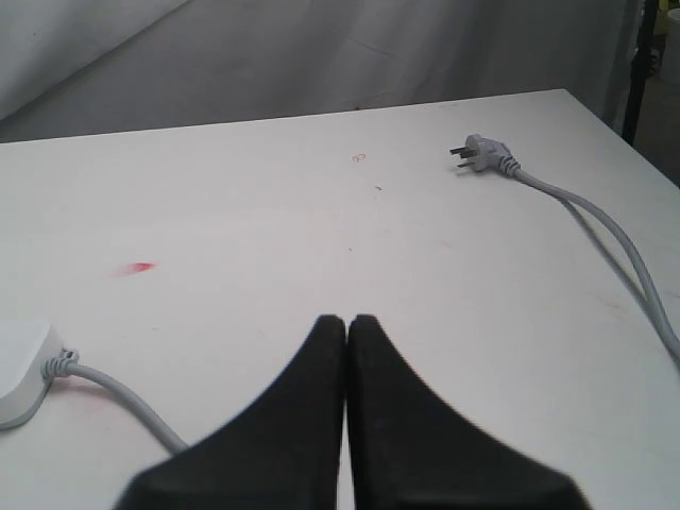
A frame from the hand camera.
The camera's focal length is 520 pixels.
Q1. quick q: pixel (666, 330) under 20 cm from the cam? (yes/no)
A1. No.

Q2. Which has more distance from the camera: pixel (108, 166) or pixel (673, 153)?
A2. pixel (673, 153)

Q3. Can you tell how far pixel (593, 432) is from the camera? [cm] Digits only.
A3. 28.6

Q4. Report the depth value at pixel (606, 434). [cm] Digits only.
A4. 28.5

